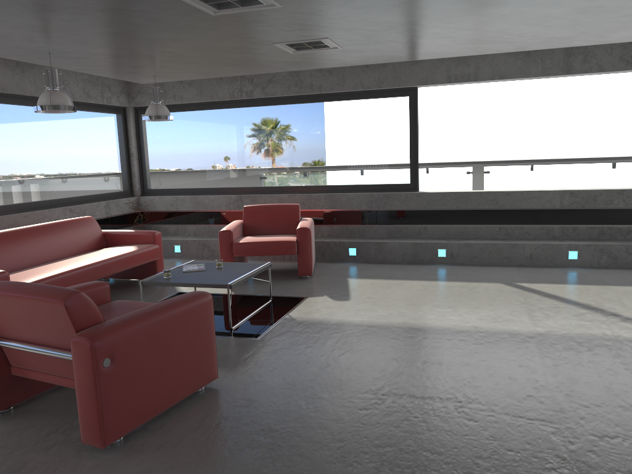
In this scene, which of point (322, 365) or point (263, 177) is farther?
point (263, 177)

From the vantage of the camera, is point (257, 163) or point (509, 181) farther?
point (509, 181)

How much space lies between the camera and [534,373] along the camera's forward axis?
381 cm

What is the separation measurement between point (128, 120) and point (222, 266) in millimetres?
4553

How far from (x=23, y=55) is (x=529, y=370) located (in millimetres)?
5389

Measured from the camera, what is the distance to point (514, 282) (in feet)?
21.0

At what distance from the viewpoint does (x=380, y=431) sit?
10.2 feet

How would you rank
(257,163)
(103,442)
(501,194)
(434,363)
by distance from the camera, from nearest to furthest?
1. (103,442)
2. (434,363)
3. (501,194)
4. (257,163)

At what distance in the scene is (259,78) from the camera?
8.33 metres

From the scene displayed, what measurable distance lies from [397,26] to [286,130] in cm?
396

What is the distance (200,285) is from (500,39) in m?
3.85

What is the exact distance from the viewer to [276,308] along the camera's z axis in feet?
18.6

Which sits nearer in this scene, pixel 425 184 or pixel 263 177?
pixel 263 177

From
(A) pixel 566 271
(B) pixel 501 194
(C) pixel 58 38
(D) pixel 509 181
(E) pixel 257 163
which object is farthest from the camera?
(D) pixel 509 181

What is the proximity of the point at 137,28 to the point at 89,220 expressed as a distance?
3313 mm

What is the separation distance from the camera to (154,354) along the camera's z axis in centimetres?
324

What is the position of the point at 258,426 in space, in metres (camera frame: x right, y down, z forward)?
(-0.33, 1.11, 3.21)

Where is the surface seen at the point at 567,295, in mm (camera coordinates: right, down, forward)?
(2633, 617, 5730)

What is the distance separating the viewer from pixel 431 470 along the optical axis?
271 centimetres

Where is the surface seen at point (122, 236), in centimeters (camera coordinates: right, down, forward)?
(-251, 0, 710)

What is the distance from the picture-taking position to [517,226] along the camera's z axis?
24.9 ft

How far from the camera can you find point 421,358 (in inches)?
164

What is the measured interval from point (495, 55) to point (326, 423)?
5895mm
